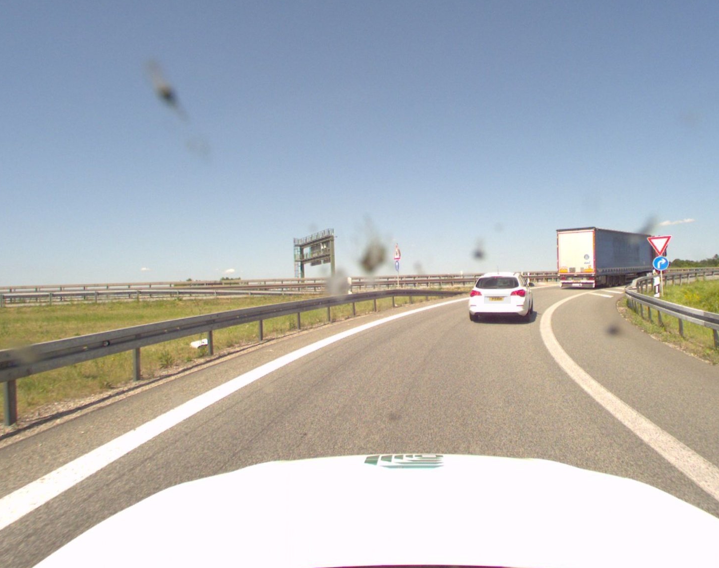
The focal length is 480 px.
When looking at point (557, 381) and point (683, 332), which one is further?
point (683, 332)

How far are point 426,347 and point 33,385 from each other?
20.4 ft

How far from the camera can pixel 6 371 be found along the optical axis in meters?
4.98

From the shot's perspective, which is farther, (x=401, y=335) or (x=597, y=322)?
(x=597, y=322)

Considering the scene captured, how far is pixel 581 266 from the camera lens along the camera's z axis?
99.1ft

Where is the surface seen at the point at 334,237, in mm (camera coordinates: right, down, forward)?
(-3768, -7596, 79199)

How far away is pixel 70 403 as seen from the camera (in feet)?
19.0

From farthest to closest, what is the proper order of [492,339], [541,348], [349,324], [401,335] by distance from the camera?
1. [349,324]
2. [401,335]
3. [492,339]
4. [541,348]

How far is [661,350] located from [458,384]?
4956mm

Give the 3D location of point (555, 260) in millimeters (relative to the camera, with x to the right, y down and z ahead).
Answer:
(13215, -1550, 31305)

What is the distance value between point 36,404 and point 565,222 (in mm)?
30996

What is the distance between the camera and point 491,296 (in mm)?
13288

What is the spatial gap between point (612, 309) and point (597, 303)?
2903 mm

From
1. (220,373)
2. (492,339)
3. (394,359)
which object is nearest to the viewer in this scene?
(220,373)

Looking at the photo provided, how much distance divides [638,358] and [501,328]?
4337mm

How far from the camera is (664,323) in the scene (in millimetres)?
12245

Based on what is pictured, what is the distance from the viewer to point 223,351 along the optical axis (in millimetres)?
9091

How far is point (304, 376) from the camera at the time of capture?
685 centimetres

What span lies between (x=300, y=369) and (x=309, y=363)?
481mm

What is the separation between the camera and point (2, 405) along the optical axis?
5.73m

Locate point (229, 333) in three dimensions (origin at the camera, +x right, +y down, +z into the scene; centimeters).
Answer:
(-313, 118, 1217)

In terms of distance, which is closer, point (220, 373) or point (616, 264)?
point (220, 373)

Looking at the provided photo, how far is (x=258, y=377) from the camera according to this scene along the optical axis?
6900mm
